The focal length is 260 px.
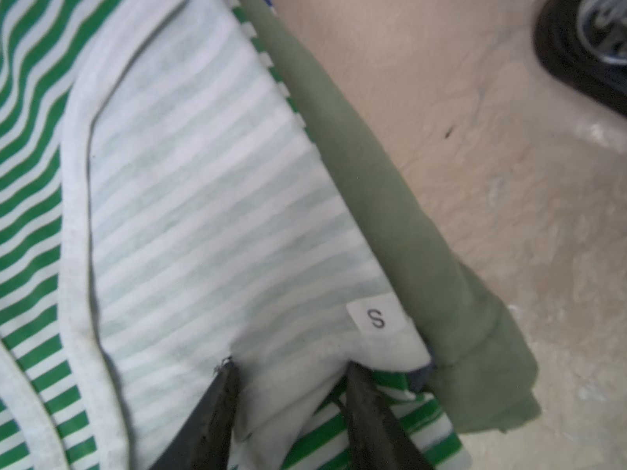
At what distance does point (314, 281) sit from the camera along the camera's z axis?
86 millimetres

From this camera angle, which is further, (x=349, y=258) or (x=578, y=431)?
(x=578, y=431)

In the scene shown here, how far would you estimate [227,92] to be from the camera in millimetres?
85

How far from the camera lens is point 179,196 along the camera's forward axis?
0.293 ft

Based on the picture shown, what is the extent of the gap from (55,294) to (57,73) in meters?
0.079

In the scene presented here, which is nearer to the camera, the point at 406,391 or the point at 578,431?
the point at 406,391

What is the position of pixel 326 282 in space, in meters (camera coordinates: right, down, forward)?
(0.004, 0.014, 0.085)

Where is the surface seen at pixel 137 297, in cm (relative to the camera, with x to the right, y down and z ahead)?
(-6.6, 2.2, 9.3)

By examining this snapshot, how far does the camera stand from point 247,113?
0.279 feet

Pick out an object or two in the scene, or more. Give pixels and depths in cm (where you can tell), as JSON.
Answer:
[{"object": "olive garment", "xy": [390, 204]}, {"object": "size tag", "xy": [376, 320], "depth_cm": 8.2}]

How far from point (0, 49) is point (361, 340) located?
17.3 centimetres

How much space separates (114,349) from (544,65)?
0.613 feet

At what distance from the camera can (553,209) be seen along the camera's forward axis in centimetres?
10.4

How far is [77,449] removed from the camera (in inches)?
3.80

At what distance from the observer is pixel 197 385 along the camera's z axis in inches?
3.70

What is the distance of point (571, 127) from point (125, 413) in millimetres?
194

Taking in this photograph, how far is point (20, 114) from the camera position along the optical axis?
3.82 inches
